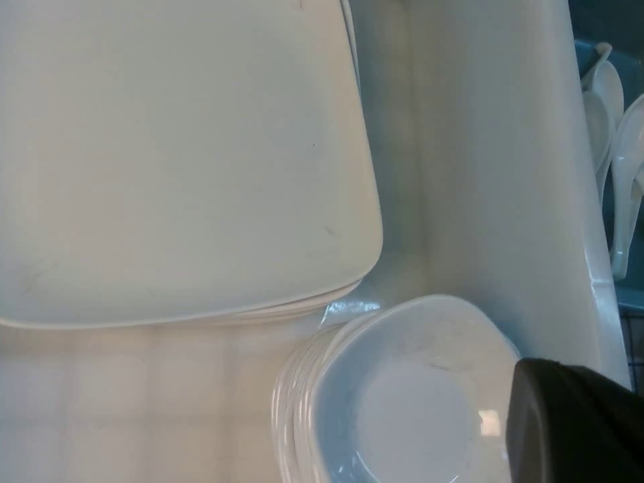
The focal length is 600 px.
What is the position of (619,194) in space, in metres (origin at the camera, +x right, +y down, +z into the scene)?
(0.246, -0.039, 0.500)

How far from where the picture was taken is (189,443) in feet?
1.198

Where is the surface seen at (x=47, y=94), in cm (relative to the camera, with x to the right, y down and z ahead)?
(-15.7, -8.4, 35.2)

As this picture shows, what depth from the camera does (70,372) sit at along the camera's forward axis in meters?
0.355

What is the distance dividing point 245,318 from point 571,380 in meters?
0.273

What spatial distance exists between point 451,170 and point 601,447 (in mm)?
354

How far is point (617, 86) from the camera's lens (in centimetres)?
52.0

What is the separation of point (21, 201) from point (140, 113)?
0.278ft

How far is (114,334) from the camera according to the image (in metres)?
0.368

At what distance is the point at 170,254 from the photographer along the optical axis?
354mm

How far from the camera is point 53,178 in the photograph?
0.345 metres

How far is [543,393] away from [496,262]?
286mm

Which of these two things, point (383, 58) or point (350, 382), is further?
point (383, 58)

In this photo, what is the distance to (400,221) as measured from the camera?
0.448 meters

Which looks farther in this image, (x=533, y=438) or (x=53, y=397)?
(x=53, y=397)

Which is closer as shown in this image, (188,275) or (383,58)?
(188,275)

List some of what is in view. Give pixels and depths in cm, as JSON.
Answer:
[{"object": "dishes", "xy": [407, 403], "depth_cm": 31.8}]

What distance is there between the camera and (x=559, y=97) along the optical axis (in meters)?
0.338
